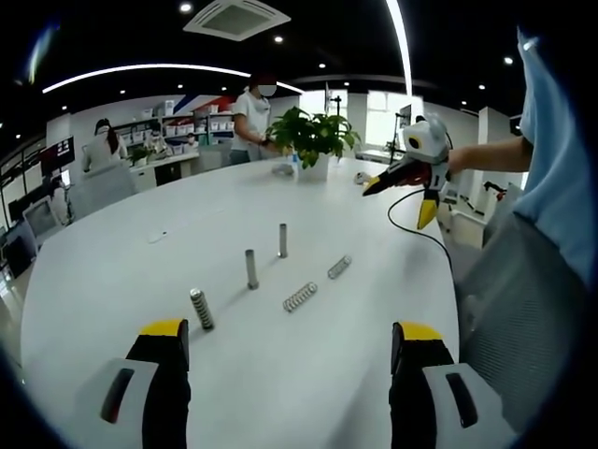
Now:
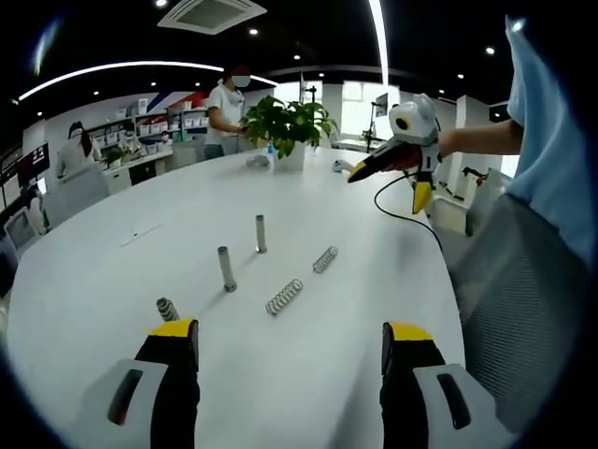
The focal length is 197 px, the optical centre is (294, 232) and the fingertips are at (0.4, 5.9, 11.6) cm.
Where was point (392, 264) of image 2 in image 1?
[401, 274]
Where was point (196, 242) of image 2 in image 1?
[221, 244]
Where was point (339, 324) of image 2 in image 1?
[347, 324]
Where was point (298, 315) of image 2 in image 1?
[312, 316]
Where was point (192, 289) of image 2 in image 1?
[218, 285]
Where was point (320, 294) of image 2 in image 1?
[334, 298]
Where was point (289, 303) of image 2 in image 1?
[304, 302]
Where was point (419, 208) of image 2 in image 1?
[423, 224]
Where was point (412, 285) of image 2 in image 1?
[417, 294]
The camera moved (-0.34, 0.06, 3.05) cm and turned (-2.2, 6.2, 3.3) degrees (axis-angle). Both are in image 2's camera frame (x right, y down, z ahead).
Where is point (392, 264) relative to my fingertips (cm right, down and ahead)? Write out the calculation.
In image 1: (401, 274)
Lens distortion: too large to triangulate
Estimated depth: about 27.3 cm
Right of the camera: about 15.1 cm
Down from the camera: about 4.9 cm
Offset = (right, down, depth) - fingertips = (15.1, 4.9, 27.3) - (0.4, 5.9, 11.6) = (14.7, -1.0, 15.7) cm
If I closed now, would that point be between the fingertips? no
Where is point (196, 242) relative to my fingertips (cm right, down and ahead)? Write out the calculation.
In image 1: (221, 244)
Lens distortion: small
Without the rotation = (221, 244) rotated by (2.2, -6.2, -3.3) degrees = (196, 242)
Disparity in x = 196 - 196 = 0 px, too small to triangulate
Estimated depth: about 31.5 cm
Right of the camera: about -17.1 cm
Down from the camera: about 1.8 cm
Offset = (right, down, depth) - fingertips = (-17.1, 1.8, 31.5) - (0.4, 5.9, 11.6) = (-17.5, -4.1, 19.9) cm
If I closed now, would that point be between the fingertips? no
